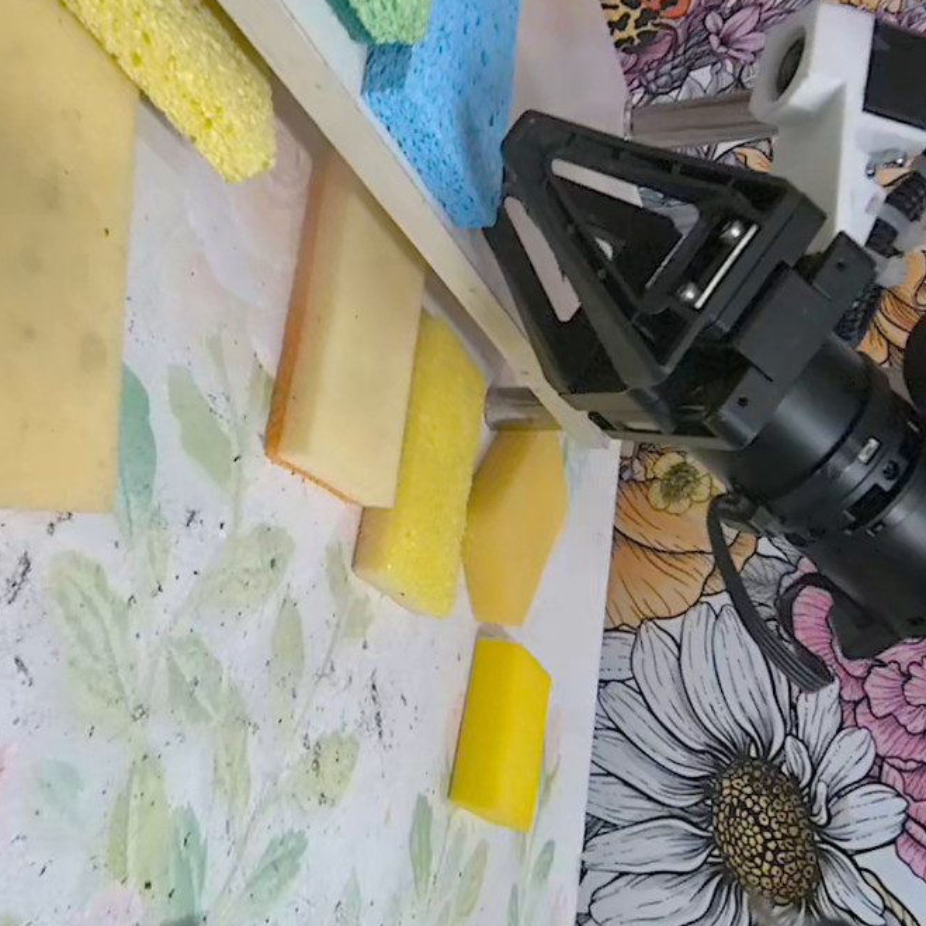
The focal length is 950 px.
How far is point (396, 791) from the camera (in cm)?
44.4
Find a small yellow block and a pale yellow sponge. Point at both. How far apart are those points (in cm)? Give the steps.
Small yellow block: at (503, 707), depth ≈ 51.4 cm
Pale yellow sponge: at (409, 537), depth ≈ 40.5 cm
Gap across the image ≈ 11.2 cm
Depth gap = 51.4 - 40.5 = 10.9 cm
Distance = √(gap across the image² + depth gap²) = √(11.2² + 10.9²) = 15.6 cm
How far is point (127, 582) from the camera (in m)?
0.276
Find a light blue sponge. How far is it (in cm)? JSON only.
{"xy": [437, 86], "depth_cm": 27.4}
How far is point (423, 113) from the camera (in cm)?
26.9
